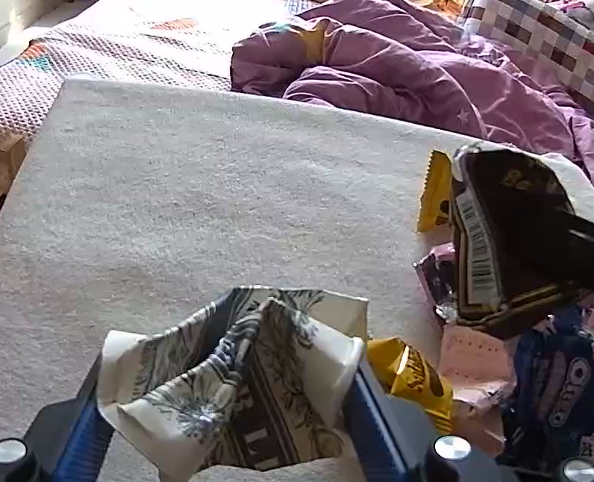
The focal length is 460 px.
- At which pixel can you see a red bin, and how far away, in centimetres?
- I can't spot any red bin.
